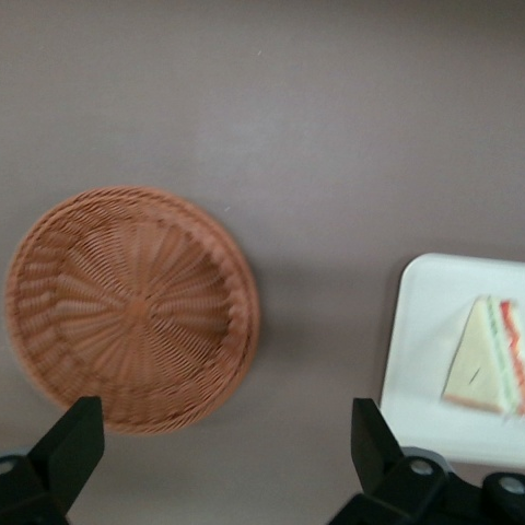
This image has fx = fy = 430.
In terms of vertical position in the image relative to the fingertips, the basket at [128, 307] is further up.
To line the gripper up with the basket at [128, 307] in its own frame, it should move 0.152 meters left and 0.057 meters down.
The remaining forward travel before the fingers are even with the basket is 0.359 meters.
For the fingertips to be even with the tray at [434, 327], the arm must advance 0.361 meters.
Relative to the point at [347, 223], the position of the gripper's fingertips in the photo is lower.
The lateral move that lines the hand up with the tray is 0.232 meters right.
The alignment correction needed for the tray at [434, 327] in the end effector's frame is 0.232 meters right and 0.084 meters down.
